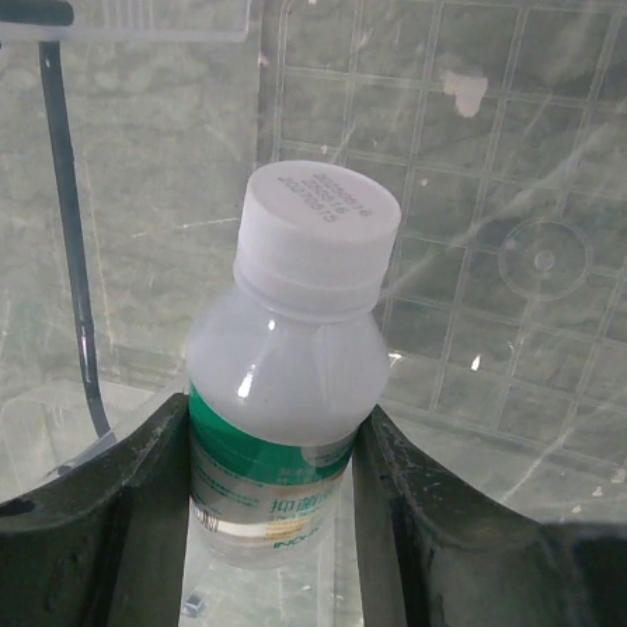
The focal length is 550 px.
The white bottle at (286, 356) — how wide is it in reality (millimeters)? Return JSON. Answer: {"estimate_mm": 42}
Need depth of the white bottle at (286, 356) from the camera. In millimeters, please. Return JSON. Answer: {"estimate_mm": 104}
